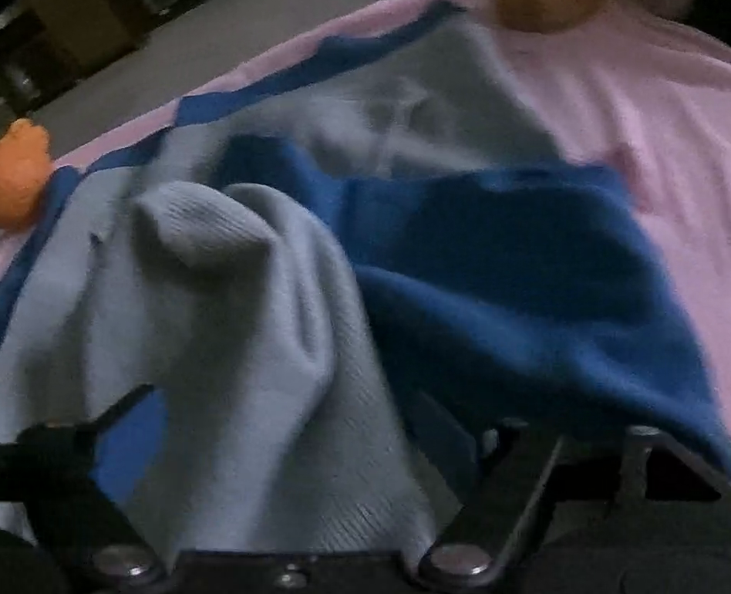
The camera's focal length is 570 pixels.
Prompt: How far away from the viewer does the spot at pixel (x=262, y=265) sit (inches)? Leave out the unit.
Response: 9.1

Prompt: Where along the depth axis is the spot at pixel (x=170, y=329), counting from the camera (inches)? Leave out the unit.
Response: 9.8

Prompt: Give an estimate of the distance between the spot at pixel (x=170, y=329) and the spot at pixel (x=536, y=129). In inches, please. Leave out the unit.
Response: 8.2

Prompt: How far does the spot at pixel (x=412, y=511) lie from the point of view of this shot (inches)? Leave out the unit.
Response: 8.1

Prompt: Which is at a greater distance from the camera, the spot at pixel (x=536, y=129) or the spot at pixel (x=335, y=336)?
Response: spot at pixel (x=536, y=129)

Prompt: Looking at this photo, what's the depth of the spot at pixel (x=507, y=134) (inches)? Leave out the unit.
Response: 11.6

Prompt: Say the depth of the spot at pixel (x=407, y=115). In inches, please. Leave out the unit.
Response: 13.6

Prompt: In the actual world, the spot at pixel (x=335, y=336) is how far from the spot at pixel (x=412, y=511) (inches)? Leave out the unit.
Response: 3.1

